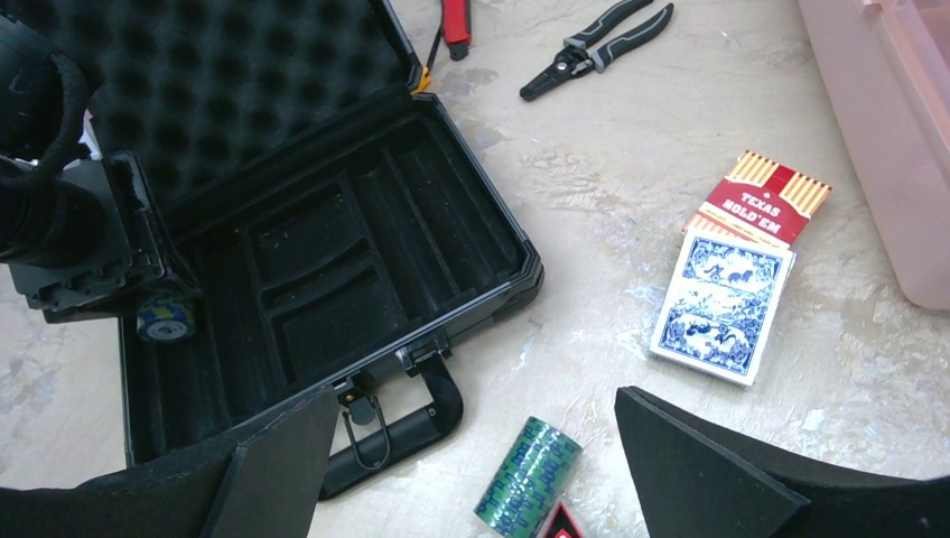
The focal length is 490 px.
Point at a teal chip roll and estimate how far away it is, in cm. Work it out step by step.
Pixel: (525, 488)
Edges: (501, 466), (557, 499)
Apparent span = √((557 - 501)² + (499 - 466)²) = 65 px
Physical span ≈ 3.8 cm
Distance from the camera = focal length × physical span / apparent span = 490 × 3.8 / 65 = 28.6 cm
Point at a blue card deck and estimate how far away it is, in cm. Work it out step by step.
Pixel: (717, 313)
Edges: (699, 369), (742, 239)
Apparent span = √((742 - 699)² + (369 - 239)²) = 137 px
Physical span ≈ 9.0 cm
Distance from the camera = focal length × physical span / apparent span = 490 × 9.0 / 137 = 32.2 cm
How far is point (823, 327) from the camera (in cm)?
32.2
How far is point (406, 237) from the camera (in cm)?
41.3
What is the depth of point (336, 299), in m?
0.406
